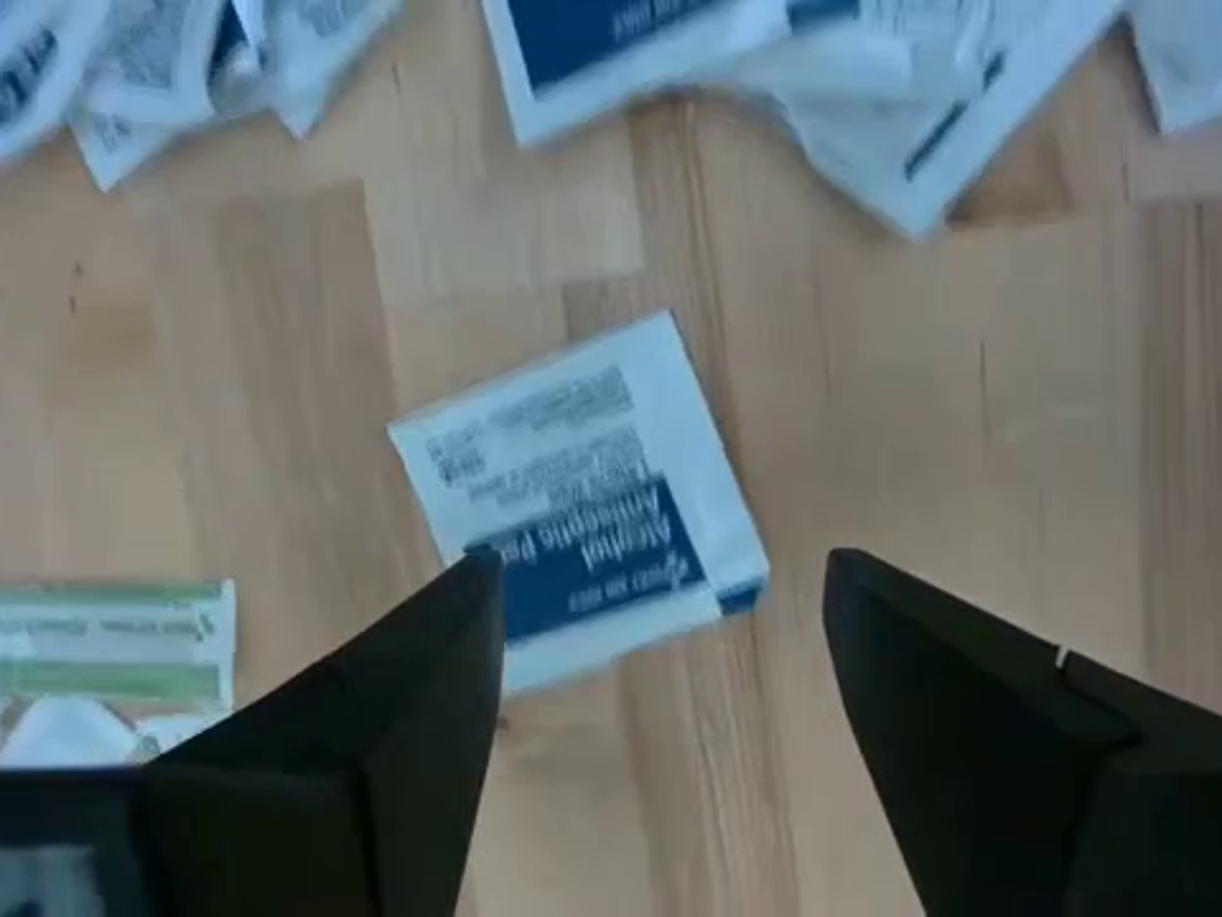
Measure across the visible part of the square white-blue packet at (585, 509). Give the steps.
True size ≈ 4.9 cm
Endpoints: (527, 366), (641, 644)
Size in the image = √((641 - 527)² + (644 - 366)²) = 300 px
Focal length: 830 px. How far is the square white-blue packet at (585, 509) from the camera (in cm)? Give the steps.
Distance from the camera = focal length × true size / size in the image = 830 × 4.9 / 300 = 13.6 cm
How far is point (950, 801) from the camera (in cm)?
7.7
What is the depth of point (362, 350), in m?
0.138
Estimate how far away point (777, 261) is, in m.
0.123
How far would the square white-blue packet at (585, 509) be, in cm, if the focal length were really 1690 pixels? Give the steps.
Distance from the camera = focal length × true size / size in the image = 1690 × 4.9 / 300 = 27.6 cm
